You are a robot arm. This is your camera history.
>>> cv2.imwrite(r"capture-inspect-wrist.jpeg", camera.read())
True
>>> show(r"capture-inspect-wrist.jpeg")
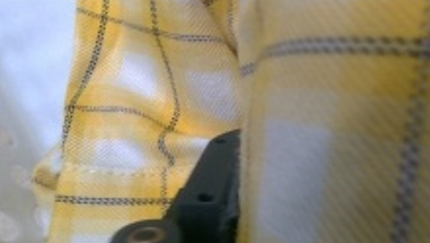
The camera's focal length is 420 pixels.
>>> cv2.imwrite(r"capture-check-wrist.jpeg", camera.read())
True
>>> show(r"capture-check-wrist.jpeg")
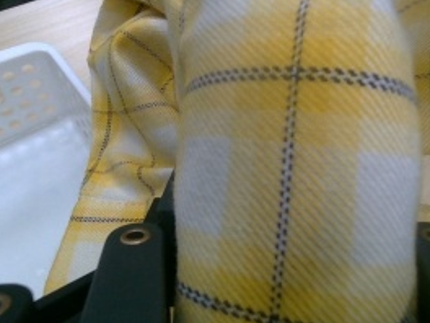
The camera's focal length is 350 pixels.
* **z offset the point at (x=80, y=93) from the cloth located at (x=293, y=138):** 20.3 cm
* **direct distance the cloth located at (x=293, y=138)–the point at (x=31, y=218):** 27.0 cm
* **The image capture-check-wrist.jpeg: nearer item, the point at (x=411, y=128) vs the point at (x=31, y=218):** the point at (x=411, y=128)
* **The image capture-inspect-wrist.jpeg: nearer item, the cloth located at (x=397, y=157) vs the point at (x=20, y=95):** the cloth located at (x=397, y=157)
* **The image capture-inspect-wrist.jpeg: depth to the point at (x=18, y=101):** 14.9 cm
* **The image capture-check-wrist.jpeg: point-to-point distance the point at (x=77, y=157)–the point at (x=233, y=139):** 27.3 cm
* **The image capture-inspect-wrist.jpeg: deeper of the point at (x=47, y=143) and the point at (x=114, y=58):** the point at (x=47, y=143)
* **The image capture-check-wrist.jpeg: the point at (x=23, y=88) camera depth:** 28.7 cm
